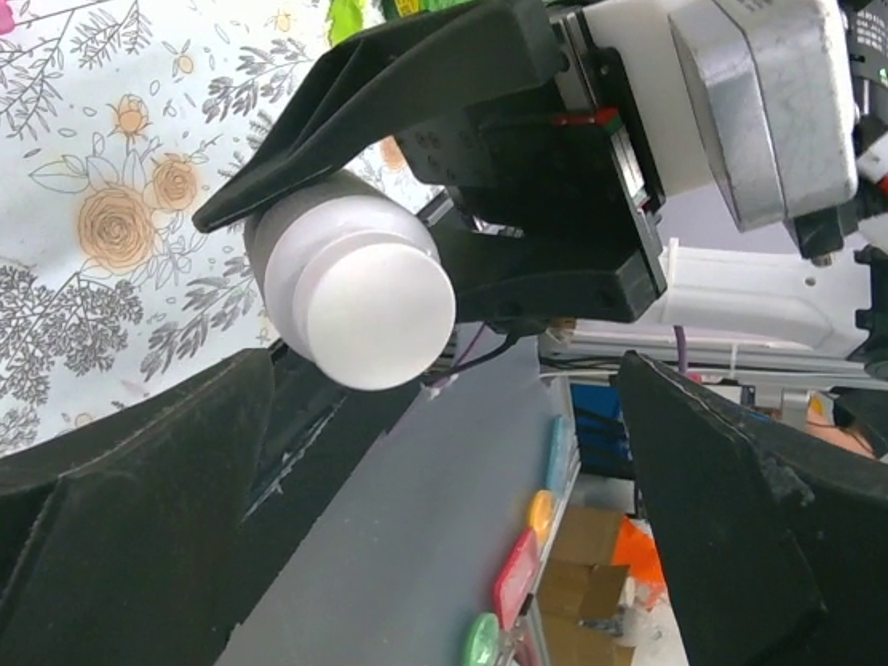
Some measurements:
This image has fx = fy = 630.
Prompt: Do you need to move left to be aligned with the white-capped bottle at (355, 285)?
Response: Yes

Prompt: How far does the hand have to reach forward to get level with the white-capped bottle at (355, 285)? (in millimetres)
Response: Approximately 13 millimetres

